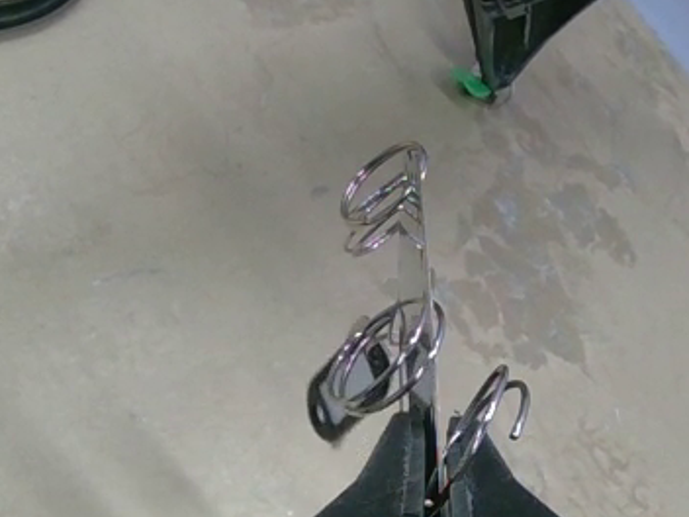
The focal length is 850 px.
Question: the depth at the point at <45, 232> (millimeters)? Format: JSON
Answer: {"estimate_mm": 343}

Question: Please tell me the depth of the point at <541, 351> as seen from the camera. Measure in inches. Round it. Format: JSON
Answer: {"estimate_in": 16}

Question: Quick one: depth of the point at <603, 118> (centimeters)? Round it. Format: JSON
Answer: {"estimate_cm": 53}

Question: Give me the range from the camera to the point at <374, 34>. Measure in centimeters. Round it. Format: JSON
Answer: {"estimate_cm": 47}

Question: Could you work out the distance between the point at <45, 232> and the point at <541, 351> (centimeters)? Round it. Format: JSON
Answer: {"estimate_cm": 23}

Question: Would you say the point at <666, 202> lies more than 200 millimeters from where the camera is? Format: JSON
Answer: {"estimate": true}

